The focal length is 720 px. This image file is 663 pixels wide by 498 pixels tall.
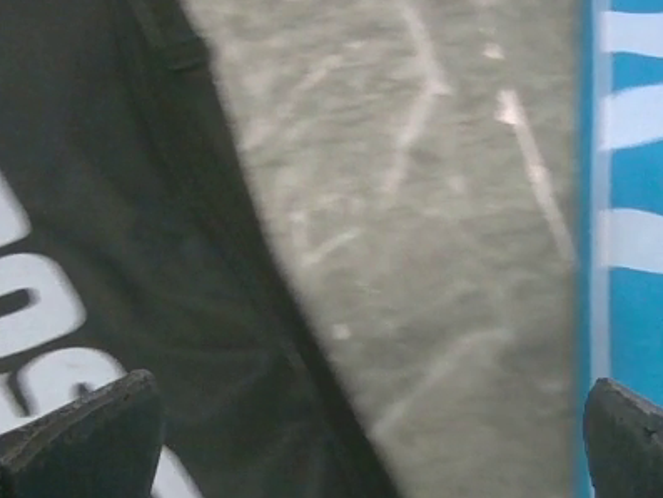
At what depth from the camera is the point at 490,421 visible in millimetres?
265

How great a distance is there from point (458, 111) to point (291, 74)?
8.2cm

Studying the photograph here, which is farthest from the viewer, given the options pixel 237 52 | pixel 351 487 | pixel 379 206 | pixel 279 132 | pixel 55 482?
pixel 237 52

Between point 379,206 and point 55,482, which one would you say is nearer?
point 55,482

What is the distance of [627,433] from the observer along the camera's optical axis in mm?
114

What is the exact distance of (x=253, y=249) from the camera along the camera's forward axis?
0.285 m

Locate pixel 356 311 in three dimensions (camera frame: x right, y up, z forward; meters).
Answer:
(0.011, -0.026, 0.291)

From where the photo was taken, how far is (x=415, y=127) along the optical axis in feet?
1.100

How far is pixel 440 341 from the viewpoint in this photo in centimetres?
28.2

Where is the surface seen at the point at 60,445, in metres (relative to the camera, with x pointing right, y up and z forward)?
(-0.039, -0.029, 0.106)

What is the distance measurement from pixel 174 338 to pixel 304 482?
7.2cm

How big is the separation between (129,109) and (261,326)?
0.118m

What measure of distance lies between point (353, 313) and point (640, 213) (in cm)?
12.1

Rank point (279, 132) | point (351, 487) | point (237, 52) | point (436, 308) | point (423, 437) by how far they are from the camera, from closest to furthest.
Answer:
point (351, 487) → point (423, 437) → point (436, 308) → point (279, 132) → point (237, 52)

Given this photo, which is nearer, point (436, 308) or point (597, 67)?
point (436, 308)

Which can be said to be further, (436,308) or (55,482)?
(436,308)

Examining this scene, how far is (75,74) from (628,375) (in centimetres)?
25.9

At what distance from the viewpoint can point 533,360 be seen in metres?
0.276

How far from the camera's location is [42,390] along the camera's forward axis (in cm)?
26.4

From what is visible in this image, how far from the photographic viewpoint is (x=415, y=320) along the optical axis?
288mm

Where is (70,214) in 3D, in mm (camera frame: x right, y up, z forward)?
(-101, 13, 295)

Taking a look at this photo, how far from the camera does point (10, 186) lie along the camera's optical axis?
0.301m

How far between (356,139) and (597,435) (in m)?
0.222
